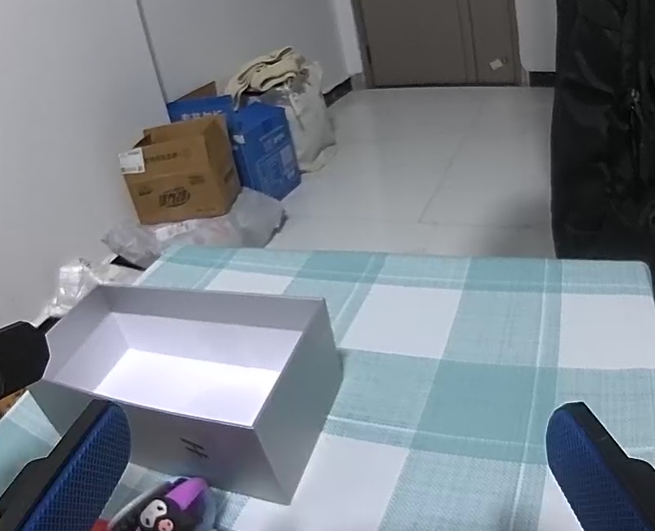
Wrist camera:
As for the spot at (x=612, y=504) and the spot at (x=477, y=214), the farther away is the spot at (x=477, y=214).
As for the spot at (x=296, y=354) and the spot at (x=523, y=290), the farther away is the spot at (x=523, y=290).
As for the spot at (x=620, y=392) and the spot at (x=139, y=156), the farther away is the spot at (x=139, y=156).
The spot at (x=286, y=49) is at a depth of 146.6cm.
